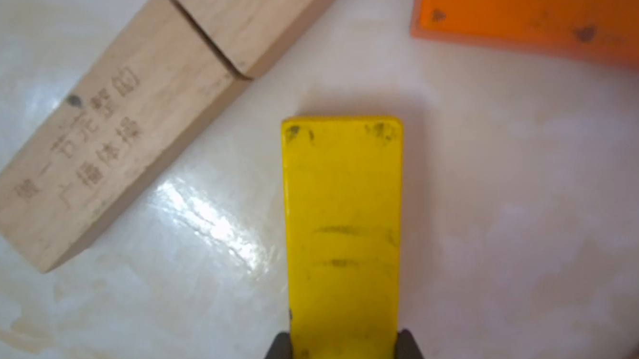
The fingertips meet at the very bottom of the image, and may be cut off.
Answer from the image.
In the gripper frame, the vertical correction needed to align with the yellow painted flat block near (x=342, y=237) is 4 cm up.
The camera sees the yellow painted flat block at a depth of 8 cm.
